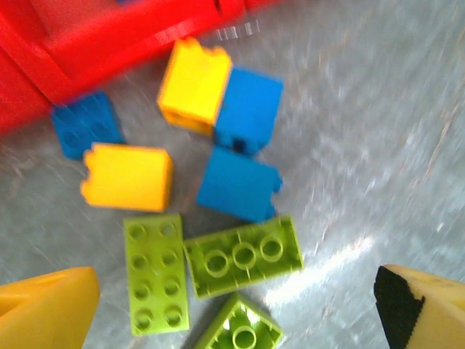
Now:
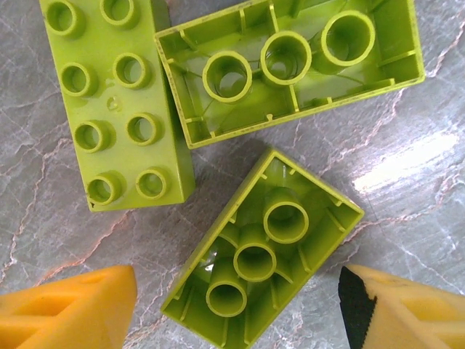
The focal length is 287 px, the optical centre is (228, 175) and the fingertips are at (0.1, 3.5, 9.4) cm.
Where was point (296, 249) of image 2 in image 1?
out of view
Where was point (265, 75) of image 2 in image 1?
[235, 264]
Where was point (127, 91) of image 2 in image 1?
[165, 268]
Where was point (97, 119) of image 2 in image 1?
[146, 282]
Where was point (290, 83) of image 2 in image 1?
[246, 270]
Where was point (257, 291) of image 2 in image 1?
out of view
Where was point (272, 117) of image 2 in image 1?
[237, 283]
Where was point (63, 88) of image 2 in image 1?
[132, 267]
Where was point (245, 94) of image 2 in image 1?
[225, 273]
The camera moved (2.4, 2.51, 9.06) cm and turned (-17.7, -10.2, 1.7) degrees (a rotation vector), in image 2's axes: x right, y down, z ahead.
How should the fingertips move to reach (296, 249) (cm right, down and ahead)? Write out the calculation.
Match in image 1: out of view, so can't triangulate
Depth ≈ 9.6 cm
Right of the camera = (x - centre x) · depth / focal length = (296 - 228) · 9.6 / 287 = 2.3 cm
Down from the camera = (y - centre y) · depth / focal length = (249 - 175) · 9.6 / 287 = 2.5 cm
Offset = (right, down, depth) - fingertips = (2.3, 2.5, 9.6) - (0.1, 3.5, 9.4) = (2.2, -1.0, 0.2) cm
Is that point where the fingertips would close? maybe
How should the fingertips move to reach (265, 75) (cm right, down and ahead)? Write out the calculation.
Match in image 1: (235, 264)
Lens distortion: small
Without the rotation = (235, 264) rotated by (17.7, 10.2, -1.7) degrees = (287, 172)
Shift in y = 172 - 75 = 97 px
Pixels from centre = 172 - 175 = -3 px
Depth = (focal length · move down - pixels from centre · move ahead) / shift = (287 · 2.51 - (-3) · 9.06) / 97 = (720.37 - (-27.18)) / 97 = 747.55 / 97 = 7.7 cm
Right of the camera = (x - centre x) · depth / focal length = (265 - 228) · 7.7 / 287 = 1.0 cm
Down from the camera = (y - centre y) · depth / focal length = (75 - 175) · 7.7 / 287 = -2.7 cm
Offset = (right, down, depth) - fingertips = (1.0, -2.7, 7.7) - (0.1, 3.5, 9.4) = (0.9, -6.2, -1.7) cm
Is that point where the fingertips would close? no
